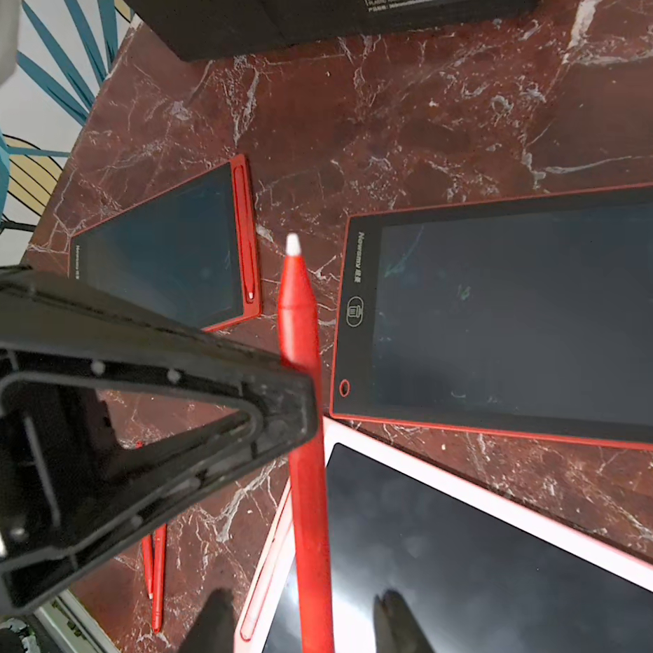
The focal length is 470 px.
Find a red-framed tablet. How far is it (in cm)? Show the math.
Location: (543, 318)
Edge pixels: (531, 197), (535, 438)
Span in the image = √((535 − 531)² + (438 − 197)²) = 241 px
Real span ≈ 14.2 cm
Depth = focal length × real span / span in the image = 470 × 14.2 / 241 = 27.7 cm
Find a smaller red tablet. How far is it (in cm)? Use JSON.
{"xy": [169, 256], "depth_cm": 43.7}
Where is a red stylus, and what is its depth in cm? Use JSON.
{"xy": [300, 347], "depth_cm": 10.9}
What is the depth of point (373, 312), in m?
0.336
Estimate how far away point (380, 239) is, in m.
0.344
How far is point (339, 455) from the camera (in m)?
0.326
